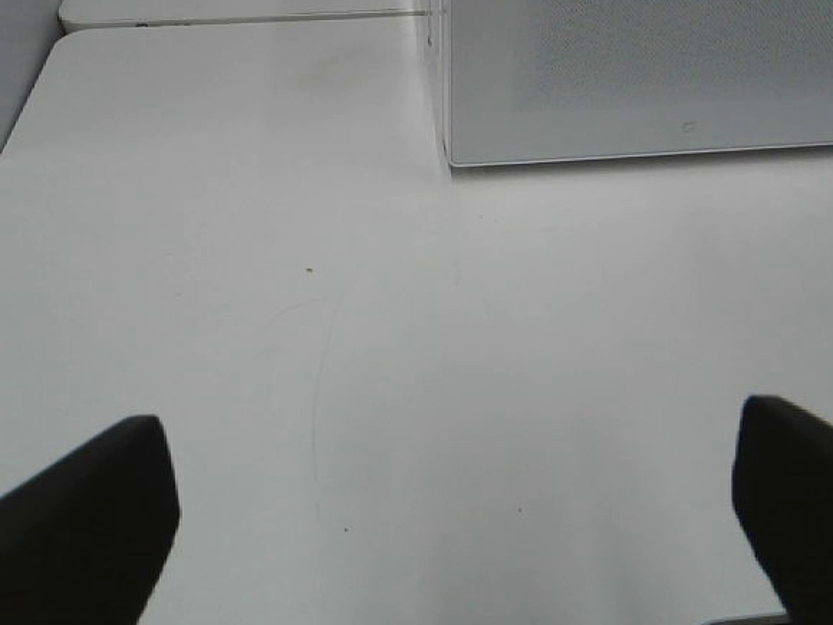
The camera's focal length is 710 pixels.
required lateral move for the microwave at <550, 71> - Right.
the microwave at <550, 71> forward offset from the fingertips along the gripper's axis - 39.2 centimetres.
